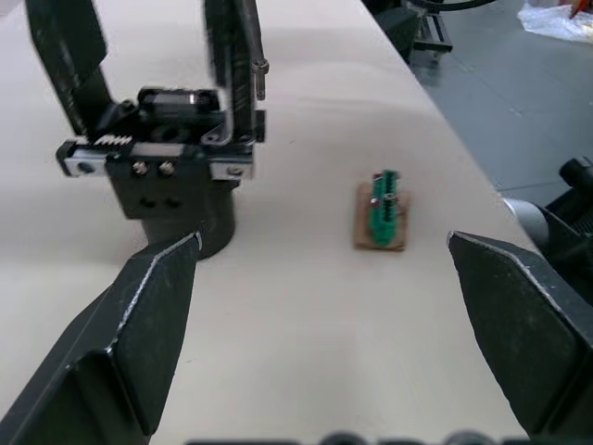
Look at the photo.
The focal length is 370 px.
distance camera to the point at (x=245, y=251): 173 mm
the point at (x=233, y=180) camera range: 162 mm
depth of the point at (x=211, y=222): 163 mm
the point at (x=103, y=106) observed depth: 150 mm
